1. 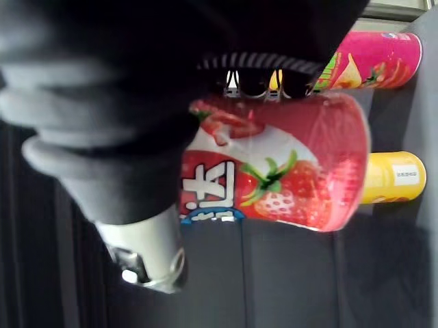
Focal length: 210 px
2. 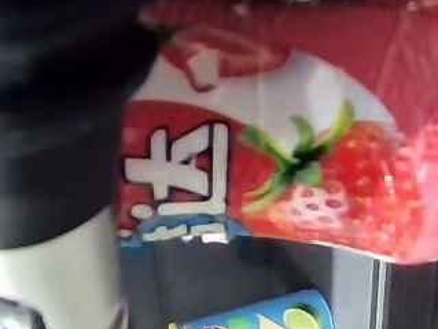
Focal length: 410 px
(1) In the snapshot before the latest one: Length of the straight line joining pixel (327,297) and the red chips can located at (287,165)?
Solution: roughly 0.532 m
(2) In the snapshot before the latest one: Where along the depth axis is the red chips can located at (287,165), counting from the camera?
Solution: I'd say 0.083 m.
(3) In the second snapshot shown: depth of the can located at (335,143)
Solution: 0.083 m from the camera.
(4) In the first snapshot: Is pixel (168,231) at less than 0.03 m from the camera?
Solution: Nope
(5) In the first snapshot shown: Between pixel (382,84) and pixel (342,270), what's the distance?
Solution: It's about 0.377 m.
